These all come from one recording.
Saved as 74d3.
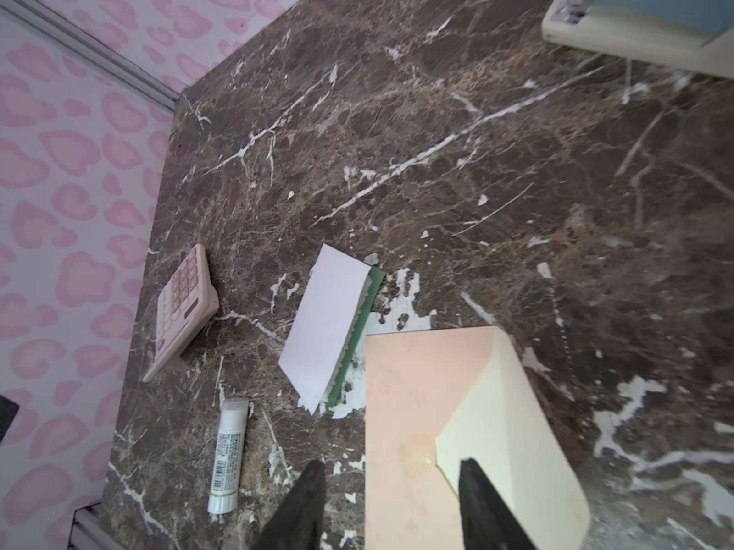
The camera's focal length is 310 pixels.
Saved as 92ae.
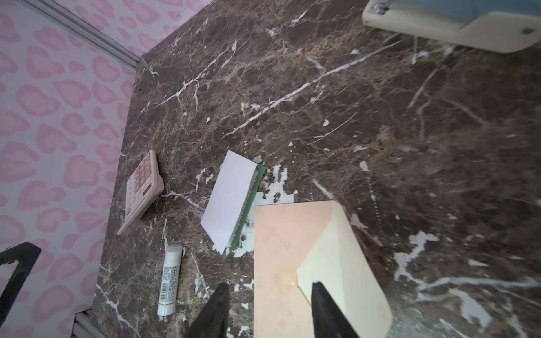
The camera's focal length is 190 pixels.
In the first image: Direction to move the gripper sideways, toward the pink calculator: left.
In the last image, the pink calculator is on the left.
